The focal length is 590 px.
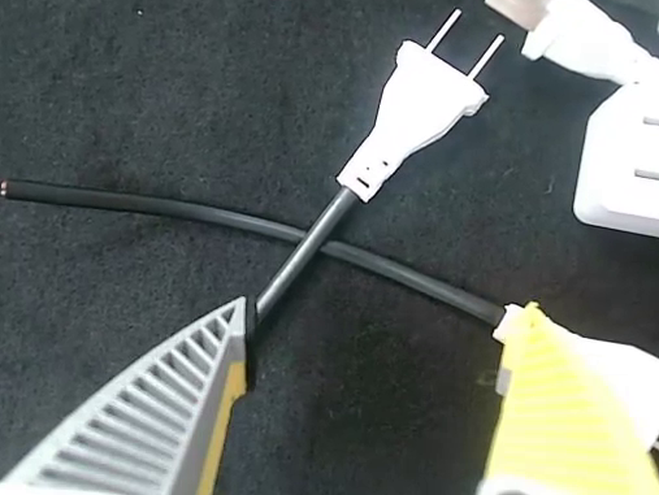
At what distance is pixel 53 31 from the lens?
16.2 cm

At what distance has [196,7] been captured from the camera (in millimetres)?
160

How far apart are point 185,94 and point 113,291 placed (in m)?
0.057

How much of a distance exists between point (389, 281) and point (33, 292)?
3.72 inches

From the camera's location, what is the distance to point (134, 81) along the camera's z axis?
159 millimetres

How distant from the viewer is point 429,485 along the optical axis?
0.470 ft

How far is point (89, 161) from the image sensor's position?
15.7cm

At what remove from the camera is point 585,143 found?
14.6 centimetres

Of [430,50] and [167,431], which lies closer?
[167,431]

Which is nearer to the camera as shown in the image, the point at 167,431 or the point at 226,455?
the point at 167,431

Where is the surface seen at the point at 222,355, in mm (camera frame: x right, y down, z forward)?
(-20, 20, 111)

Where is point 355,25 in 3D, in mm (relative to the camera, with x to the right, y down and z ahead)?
(7, -59, 156)

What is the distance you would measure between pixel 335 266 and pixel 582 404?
0.233 ft

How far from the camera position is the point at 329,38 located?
0.512 ft

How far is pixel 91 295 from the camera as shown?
6.04 inches

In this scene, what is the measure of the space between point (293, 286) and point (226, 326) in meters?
0.035

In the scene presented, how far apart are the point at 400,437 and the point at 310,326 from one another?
3.3 cm

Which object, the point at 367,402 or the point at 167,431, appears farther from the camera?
the point at 367,402

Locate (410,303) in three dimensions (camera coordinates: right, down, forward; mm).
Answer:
(20, 14, 148)

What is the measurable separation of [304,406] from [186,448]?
6.0 centimetres

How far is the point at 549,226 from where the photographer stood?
148 mm
